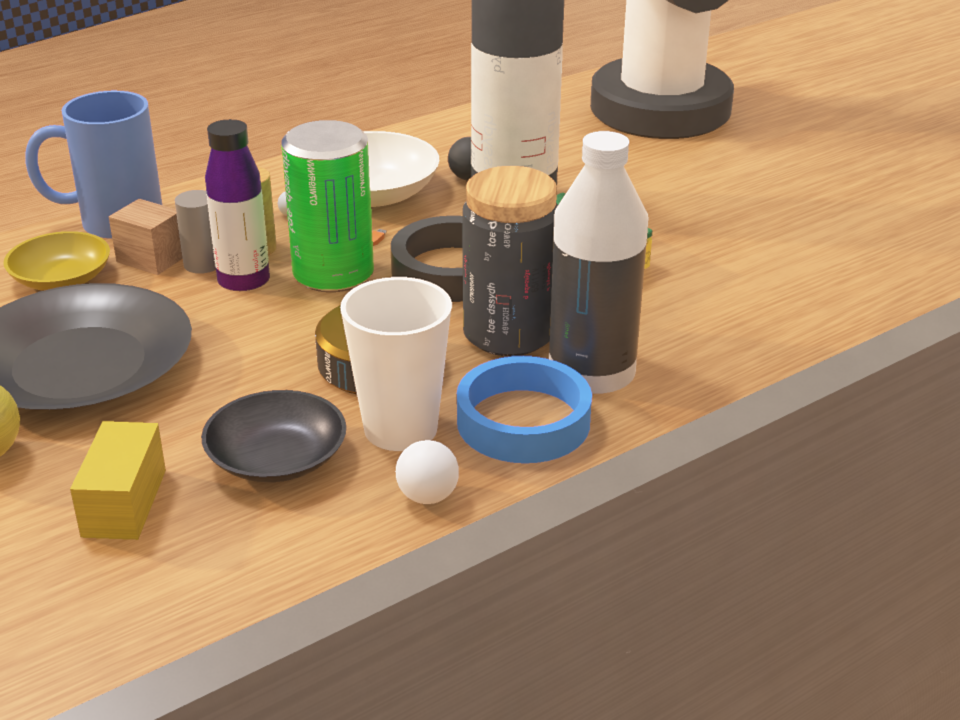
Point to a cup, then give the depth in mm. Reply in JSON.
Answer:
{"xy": [399, 359], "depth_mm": 840}

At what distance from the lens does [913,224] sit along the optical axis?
3.809ft

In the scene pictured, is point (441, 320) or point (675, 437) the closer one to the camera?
point (675, 437)

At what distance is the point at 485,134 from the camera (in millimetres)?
1125

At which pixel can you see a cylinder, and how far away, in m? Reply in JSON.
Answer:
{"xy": [195, 231], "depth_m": 1.065}

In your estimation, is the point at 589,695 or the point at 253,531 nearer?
the point at 589,695

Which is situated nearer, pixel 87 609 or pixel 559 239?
pixel 87 609

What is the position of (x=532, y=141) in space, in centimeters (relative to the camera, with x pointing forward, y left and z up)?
(112.0, -4.4, 18.4)

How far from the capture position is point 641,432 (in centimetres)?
90.9

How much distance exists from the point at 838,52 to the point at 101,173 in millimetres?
845

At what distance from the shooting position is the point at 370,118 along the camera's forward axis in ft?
11.916

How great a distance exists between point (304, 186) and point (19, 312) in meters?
0.234

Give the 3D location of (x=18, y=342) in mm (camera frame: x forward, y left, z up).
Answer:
(987, 342, 13)

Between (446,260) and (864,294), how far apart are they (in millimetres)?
338

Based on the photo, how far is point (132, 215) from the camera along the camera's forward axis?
42.50 inches

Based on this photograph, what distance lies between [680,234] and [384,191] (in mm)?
257

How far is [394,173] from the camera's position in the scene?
123.0cm

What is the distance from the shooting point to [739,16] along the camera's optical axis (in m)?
4.320

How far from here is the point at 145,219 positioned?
3.523 feet
